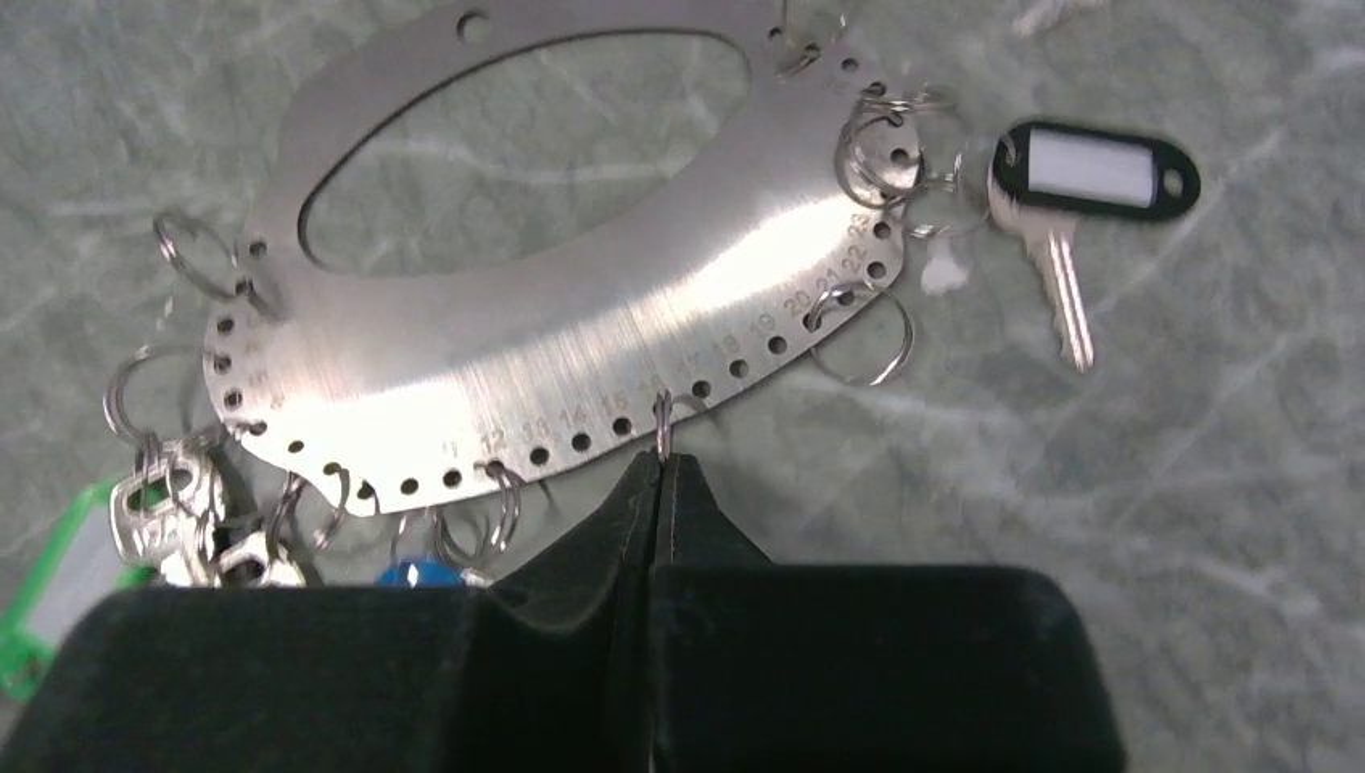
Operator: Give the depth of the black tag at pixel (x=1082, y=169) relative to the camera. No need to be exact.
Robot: It's 16 cm away.
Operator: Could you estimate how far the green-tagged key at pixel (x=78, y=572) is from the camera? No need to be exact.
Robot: 15 cm, roughly.
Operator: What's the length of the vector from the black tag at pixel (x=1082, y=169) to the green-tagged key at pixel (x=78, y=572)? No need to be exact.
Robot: Approximately 24 cm.
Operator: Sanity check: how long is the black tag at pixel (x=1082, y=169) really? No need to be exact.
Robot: Approximately 5 cm.
